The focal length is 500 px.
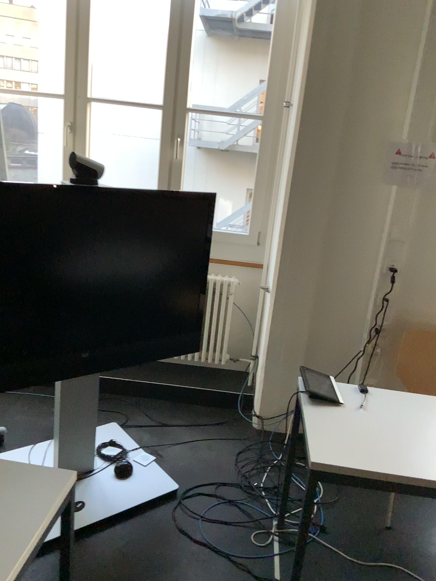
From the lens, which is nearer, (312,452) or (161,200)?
(312,452)

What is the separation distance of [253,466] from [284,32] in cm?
251

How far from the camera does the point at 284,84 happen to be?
290 cm

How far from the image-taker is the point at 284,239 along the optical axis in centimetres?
272

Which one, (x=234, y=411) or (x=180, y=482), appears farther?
(x=234, y=411)

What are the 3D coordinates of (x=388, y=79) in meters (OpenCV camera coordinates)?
(0.85, -1.05, 2.49)

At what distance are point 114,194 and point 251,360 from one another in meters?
1.76

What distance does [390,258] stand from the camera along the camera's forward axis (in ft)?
8.83

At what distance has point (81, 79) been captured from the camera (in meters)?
3.08

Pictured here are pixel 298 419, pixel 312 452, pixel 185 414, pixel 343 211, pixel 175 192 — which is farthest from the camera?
pixel 185 414

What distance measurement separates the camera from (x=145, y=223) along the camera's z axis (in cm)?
224

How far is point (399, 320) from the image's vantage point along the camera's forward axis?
2814mm

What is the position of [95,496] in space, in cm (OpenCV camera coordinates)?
(-55, 93, 226)

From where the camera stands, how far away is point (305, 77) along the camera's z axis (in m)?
2.56

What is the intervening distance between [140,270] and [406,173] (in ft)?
4.70

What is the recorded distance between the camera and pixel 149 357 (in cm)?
244

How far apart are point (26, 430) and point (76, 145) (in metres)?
1.76

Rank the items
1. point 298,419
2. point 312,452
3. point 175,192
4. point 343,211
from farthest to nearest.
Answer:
point 343,211
point 175,192
point 298,419
point 312,452

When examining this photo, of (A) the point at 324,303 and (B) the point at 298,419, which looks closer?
(B) the point at 298,419

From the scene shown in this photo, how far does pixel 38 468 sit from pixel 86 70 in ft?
8.42

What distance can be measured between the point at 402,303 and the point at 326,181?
799 mm

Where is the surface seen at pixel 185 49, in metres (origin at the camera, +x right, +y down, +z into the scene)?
(-0.20, -1.45, 3.00)

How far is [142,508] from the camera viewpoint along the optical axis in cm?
226
